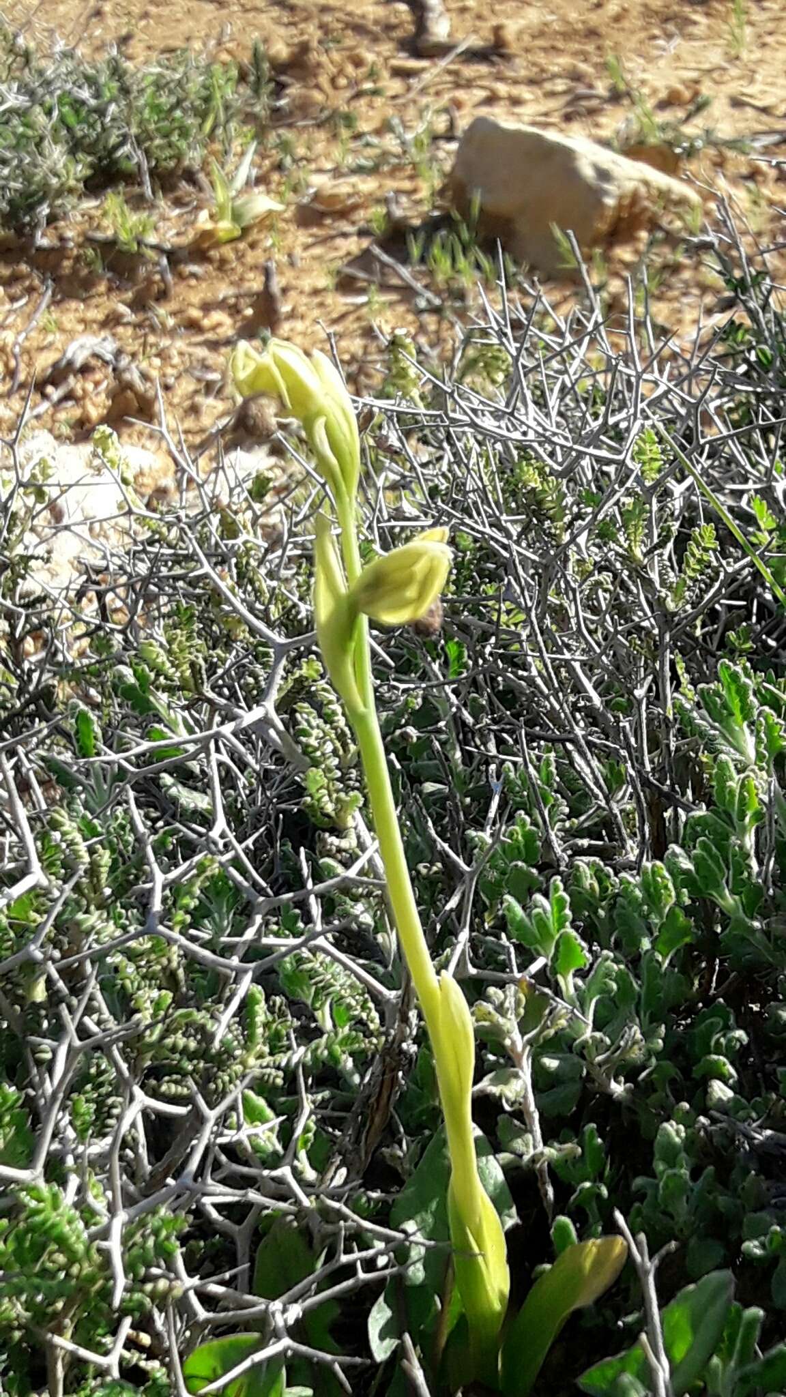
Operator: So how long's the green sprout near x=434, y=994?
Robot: 0.176 metres
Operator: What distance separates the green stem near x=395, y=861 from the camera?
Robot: 0.336 metres
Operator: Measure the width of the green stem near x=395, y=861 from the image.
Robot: 0.004 metres
